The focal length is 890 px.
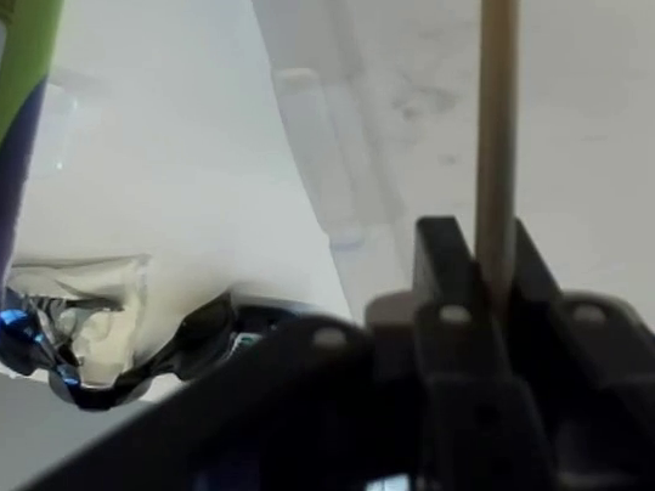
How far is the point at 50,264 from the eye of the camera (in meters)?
0.534

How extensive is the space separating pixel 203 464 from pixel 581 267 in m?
0.195

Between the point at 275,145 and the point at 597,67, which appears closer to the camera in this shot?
the point at 597,67

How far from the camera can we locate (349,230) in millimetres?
282

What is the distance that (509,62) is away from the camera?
145mm

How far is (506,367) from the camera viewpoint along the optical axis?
0.115 m

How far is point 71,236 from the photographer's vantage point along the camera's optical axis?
1.630 feet

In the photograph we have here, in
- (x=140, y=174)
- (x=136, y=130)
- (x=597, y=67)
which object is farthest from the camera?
(x=140, y=174)

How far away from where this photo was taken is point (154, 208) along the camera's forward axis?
0.465 meters

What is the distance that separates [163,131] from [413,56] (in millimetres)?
175

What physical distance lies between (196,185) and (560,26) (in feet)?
0.790

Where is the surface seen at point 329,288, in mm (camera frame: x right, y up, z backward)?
(1, -27, -564)

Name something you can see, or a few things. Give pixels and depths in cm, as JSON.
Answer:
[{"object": "chopstick", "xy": [501, 40], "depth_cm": 14.4}]

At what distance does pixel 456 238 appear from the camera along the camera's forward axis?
0.159 meters

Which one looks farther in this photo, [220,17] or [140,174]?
[140,174]

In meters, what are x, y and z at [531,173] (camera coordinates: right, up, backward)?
(0.060, 0.021, -0.262)

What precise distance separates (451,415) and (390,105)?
0.566 feet

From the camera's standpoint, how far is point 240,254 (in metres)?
0.519
